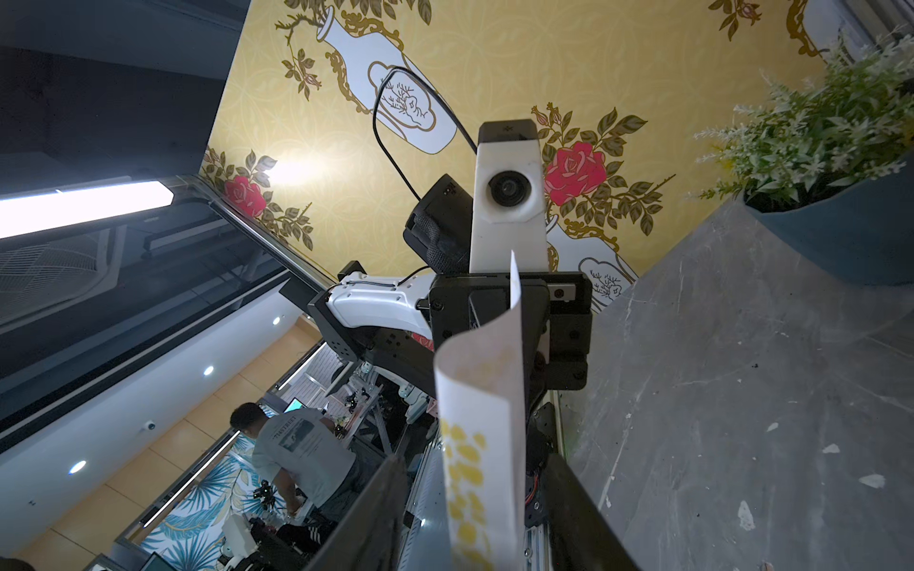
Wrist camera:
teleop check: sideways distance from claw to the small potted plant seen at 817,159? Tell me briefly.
Just about 25.9 cm right.
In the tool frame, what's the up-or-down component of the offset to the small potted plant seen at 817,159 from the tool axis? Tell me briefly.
Around 6.1 cm up, I think.
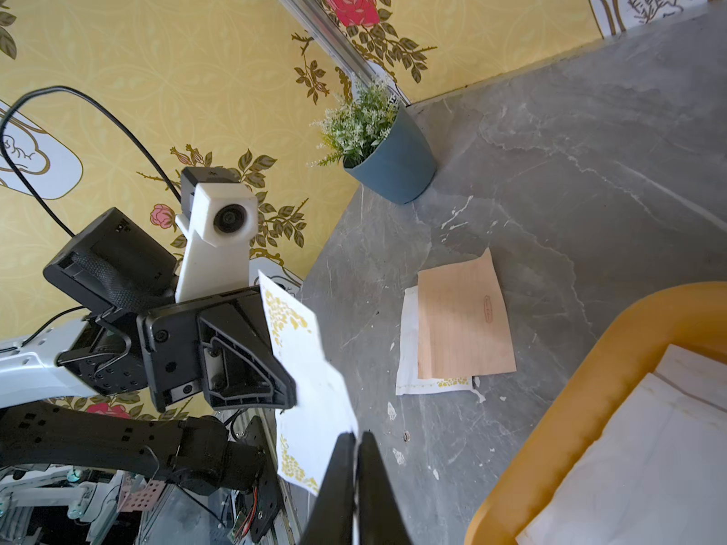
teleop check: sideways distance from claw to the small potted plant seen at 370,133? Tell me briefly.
Just about 2.9 cm right.
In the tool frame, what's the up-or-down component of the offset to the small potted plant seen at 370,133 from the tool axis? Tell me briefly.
Around 5.9 cm up, I think.
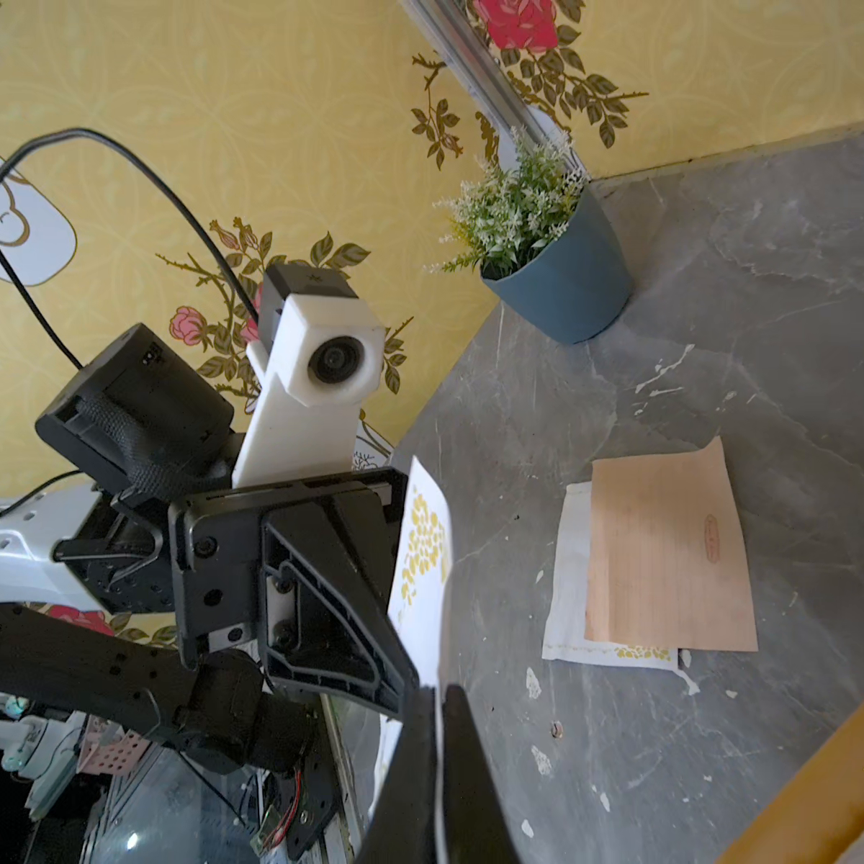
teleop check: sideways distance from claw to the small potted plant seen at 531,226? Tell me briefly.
Just about 9.0 cm right.
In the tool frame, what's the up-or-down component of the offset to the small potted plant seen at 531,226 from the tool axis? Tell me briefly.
Around 4.8 cm up, I think.
